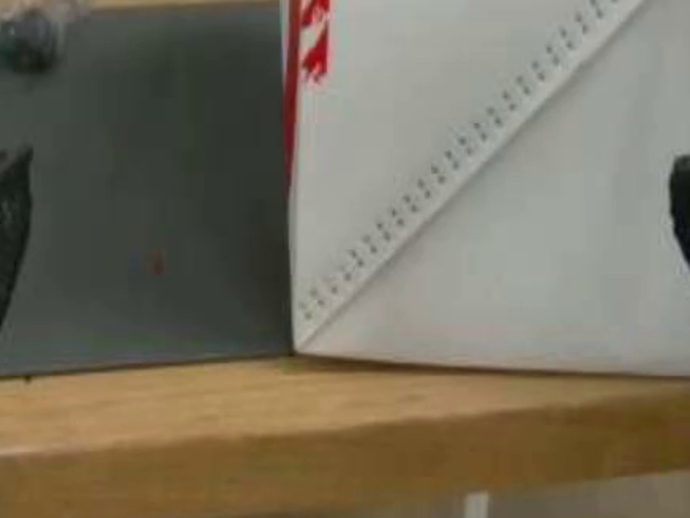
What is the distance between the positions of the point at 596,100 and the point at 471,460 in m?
0.079

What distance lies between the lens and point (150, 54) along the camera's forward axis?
0.498 metres

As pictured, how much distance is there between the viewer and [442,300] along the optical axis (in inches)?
8.54

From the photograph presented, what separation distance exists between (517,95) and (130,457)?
0.124 m

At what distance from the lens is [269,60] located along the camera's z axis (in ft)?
1.608

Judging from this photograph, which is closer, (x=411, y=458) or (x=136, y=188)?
(x=411, y=458)

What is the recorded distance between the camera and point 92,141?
38.4 cm

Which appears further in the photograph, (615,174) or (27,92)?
(27,92)

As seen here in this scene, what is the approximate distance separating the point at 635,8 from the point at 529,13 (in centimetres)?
2.6

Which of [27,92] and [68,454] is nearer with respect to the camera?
[68,454]

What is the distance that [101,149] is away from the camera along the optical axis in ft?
1.236

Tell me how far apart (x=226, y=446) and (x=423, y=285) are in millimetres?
63

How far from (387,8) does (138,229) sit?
0.160 metres

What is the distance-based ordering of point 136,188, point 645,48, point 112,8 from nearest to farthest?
1. point 645,48
2. point 136,188
3. point 112,8

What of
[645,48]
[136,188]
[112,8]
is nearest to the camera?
[645,48]

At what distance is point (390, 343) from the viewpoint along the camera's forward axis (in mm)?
223

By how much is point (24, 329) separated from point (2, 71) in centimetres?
25.9

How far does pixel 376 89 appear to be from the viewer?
196mm

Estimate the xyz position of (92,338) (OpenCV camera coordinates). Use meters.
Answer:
(-0.083, 0.019, 0.249)

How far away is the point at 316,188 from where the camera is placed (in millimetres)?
208

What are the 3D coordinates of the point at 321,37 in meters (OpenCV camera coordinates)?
(-0.006, -0.043, 0.194)

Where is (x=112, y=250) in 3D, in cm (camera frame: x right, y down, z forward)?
(-9.2, -0.3, 29.6)

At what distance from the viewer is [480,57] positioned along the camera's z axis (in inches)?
7.56
